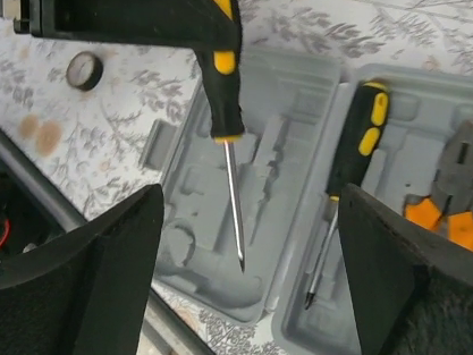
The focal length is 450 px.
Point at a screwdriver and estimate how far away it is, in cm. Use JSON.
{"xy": [366, 117], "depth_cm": 29.3}
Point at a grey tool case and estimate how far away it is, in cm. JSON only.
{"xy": [296, 95], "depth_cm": 34.7}
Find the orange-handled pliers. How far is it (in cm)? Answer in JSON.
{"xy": [453, 197], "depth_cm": 26.3}
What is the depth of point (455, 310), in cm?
6.4
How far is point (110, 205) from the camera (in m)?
0.409
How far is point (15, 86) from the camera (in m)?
0.528
